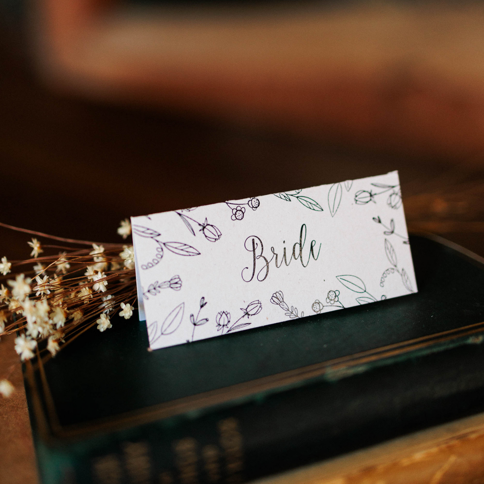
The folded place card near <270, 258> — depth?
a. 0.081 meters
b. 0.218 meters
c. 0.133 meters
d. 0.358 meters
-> b
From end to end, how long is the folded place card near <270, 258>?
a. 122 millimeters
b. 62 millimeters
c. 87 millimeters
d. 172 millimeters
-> c
